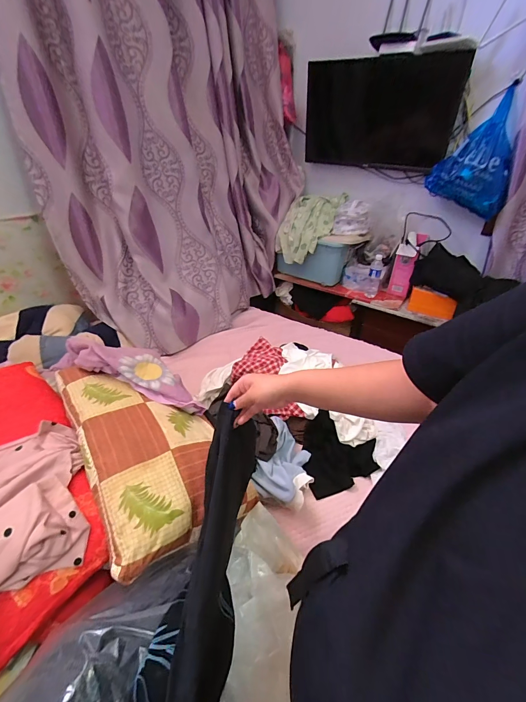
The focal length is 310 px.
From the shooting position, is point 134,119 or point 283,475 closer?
point 283,475

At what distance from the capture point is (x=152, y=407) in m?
0.788

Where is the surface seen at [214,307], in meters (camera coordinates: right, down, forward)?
(-0.220, -0.198, 1.424)

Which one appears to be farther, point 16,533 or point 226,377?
point 226,377

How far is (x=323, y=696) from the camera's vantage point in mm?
272

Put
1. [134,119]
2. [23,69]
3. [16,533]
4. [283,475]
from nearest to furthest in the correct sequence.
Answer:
[16,533] < [283,475] < [23,69] < [134,119]

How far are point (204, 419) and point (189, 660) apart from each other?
0.534 metres

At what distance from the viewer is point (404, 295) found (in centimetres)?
156.8

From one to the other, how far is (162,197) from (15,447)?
1.038m

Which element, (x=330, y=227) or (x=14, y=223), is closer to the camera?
(x=14, y=223)

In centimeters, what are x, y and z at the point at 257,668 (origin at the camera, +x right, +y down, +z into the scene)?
(-0.8, 46.9, 46.2)

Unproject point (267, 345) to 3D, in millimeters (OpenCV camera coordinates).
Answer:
(15, -21, 1119)

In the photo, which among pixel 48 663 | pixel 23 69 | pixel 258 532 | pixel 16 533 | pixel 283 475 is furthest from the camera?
pixel 23 69

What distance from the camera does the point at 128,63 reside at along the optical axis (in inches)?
43.18

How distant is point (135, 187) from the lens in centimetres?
116.5

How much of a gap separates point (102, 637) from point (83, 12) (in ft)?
5.034

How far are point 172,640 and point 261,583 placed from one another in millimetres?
173

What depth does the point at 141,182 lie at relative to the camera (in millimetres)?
1190

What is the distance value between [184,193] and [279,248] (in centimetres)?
56.3

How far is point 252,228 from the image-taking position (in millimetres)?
1652

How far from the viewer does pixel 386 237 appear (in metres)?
1.577

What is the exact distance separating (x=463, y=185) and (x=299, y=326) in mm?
876

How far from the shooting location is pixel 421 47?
3.760ft
